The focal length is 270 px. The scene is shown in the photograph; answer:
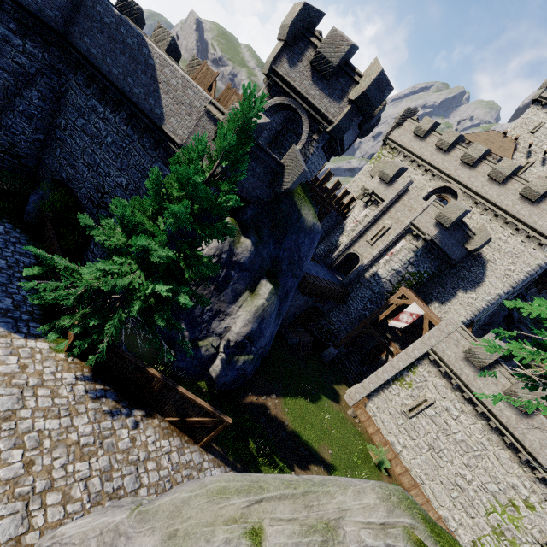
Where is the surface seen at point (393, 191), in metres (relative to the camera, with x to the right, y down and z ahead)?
(11.36, -7.80, 25.88)

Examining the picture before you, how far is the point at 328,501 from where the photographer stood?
4.22 meters

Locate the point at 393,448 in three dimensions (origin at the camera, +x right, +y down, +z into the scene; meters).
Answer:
(9.22, 13.42, 21.00)

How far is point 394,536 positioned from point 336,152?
1948 centimetres

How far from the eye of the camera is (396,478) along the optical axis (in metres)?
20.3

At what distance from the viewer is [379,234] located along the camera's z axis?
1033 inches

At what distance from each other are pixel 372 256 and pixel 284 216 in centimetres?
1361

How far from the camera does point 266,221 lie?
49.1 feet

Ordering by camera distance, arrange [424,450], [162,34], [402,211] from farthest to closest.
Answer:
[402,211]
[424,450]
[162,34]

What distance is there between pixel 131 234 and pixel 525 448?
2428 cm

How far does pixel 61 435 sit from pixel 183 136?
12466mm

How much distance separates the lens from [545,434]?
1612 centimetres

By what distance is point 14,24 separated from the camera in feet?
43.4

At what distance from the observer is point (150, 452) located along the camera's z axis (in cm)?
906

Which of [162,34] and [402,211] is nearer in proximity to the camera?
[162,34]

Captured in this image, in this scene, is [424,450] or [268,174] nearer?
[268,174]

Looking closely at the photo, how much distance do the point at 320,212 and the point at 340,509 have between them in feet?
62.3

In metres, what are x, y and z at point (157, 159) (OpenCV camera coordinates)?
(-6.05, -5.96, 14.29)

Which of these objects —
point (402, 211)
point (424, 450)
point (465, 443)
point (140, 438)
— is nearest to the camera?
point (140, 438)

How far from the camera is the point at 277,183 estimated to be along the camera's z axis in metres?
14.2

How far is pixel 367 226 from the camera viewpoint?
1058 inches

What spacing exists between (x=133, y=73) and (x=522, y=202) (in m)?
30.0

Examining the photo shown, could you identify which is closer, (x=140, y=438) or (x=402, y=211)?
(x=140, y=438)
